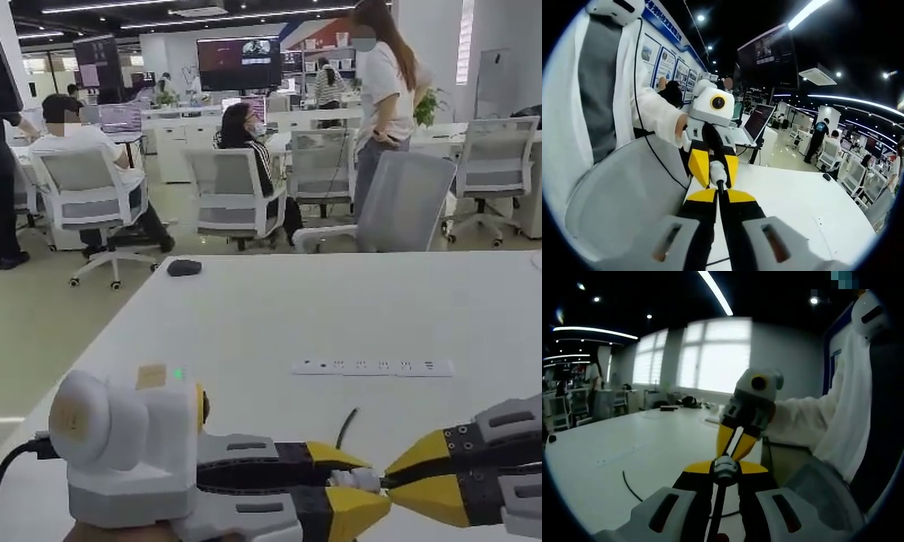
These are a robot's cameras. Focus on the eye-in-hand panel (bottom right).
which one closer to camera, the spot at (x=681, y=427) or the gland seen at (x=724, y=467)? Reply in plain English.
In this photo, of the spot at (x=681, y=427) and the gland seen at (x=724, y=467), the one closer to the camera is the gland seen at (x=724, y=467).
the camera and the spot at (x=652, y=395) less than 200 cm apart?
Yes
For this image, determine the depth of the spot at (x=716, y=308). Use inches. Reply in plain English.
Measured from the camera, the spot at (x=716, y=308) is 84.7 in away.
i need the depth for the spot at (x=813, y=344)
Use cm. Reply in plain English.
From the viewpoint of this photo, the spot at (x=813, y=344) is 173.8 cm away.
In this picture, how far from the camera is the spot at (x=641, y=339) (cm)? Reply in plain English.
The spot at (x=641, y=339) lies at roughly 296.5 cm from the camera.
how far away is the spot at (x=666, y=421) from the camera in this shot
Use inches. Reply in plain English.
The range from the camera to the spot at (x=666, y=421) is 36.5 in.
